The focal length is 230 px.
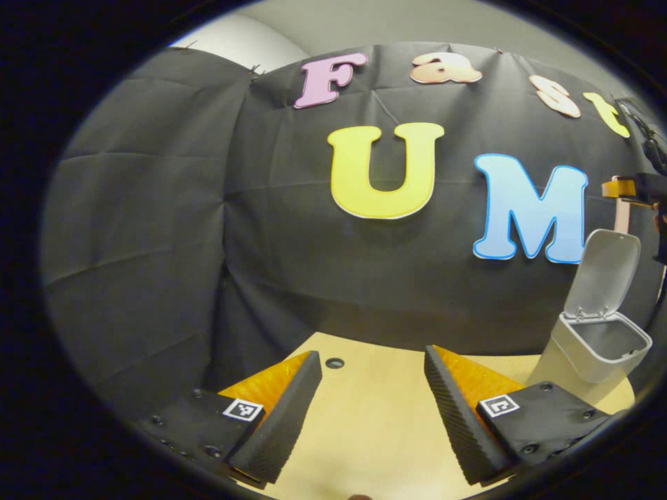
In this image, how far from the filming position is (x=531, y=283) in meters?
0.400

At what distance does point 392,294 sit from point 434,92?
75.4 centimetres

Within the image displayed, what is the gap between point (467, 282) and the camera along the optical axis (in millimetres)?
531

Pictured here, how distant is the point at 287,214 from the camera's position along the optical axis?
2.498 ft

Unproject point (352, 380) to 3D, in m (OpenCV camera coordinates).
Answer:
(0.036, 0.400, 0.504)

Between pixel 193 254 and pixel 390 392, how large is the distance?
842 mm

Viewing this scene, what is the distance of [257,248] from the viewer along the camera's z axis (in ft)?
2.767

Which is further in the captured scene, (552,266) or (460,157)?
(460,157)

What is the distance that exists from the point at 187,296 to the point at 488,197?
1.076 meters

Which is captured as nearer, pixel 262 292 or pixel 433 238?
pixel 433 238

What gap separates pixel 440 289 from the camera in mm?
570

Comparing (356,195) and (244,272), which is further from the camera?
(244,272)

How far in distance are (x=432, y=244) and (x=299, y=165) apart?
1.742 feet

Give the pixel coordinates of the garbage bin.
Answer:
[597,343]

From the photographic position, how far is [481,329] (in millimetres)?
504

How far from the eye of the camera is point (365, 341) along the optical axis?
27.75 inches

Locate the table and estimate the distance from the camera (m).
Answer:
(369,423), 0.339 m

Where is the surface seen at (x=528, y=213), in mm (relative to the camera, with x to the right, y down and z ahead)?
(498, -117, 406)

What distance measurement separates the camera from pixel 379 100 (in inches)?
22.74
